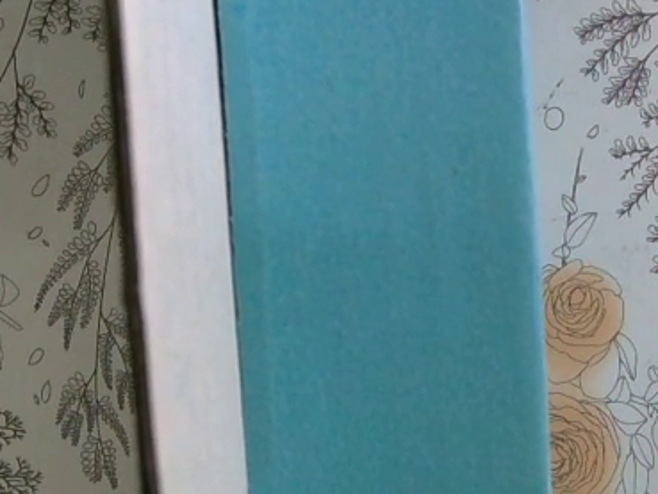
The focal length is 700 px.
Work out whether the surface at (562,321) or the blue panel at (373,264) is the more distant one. surface at (562,321)
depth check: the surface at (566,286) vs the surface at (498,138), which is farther surface at (566,286)
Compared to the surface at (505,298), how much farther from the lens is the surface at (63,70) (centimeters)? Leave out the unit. 14
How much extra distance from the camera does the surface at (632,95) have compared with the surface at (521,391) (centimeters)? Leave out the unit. 13
